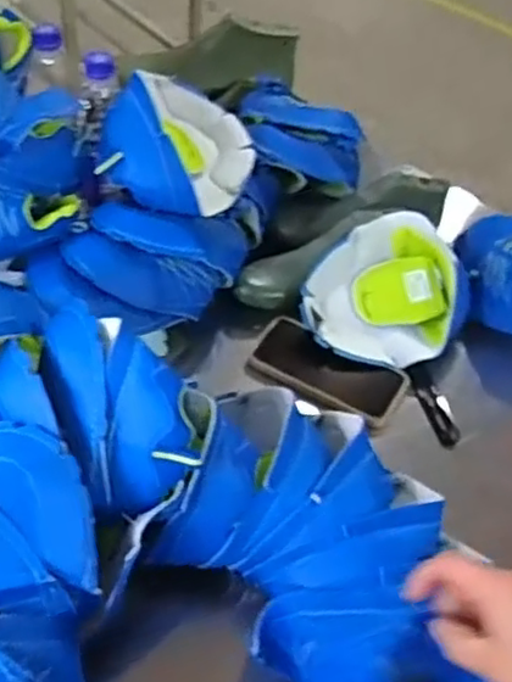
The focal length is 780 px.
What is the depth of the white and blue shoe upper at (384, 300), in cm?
84.8
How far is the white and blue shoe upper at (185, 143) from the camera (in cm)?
82.5
